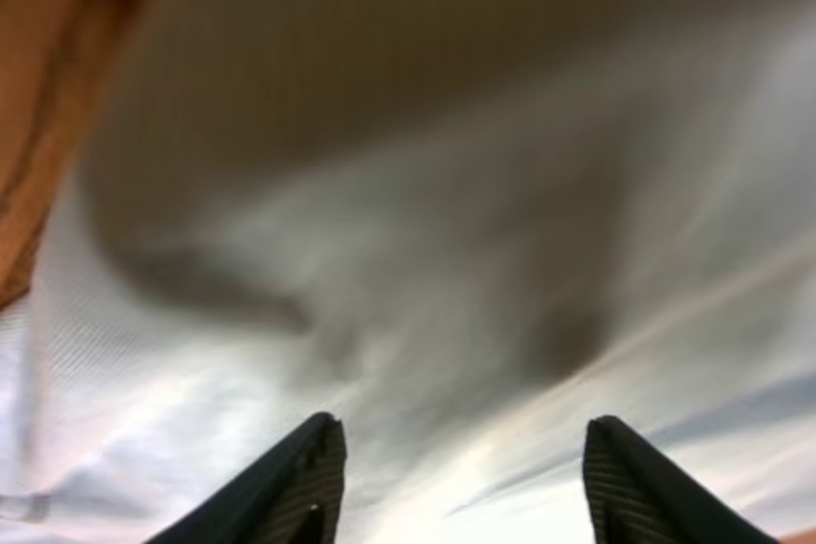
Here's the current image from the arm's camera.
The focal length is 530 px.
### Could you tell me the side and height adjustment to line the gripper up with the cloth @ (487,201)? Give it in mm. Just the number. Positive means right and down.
+4, -41

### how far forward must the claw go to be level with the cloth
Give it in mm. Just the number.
12

